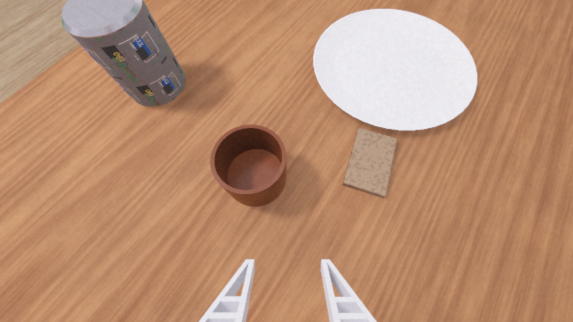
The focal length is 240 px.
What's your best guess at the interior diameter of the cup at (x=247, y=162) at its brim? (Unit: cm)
6.2 cm

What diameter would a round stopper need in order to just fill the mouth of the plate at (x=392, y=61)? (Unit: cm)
20.3 cm

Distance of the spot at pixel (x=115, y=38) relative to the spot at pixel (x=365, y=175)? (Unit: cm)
27.5 cm

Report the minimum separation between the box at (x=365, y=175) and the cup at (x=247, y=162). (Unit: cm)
6.1 cm

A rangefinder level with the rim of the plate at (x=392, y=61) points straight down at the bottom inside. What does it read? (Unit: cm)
1.1 cm

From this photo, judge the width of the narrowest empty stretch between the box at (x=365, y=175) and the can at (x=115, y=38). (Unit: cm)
22.9 cm

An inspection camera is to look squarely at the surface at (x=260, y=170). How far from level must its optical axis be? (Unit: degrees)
90 deg

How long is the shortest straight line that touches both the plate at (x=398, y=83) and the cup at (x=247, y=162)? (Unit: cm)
9.3 cm

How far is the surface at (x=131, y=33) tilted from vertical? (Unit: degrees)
0 deg

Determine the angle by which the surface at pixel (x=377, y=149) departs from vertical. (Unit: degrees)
90 deg

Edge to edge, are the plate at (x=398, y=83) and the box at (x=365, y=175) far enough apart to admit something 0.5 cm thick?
Yes

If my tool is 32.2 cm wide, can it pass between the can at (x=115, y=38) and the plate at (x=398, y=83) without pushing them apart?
No

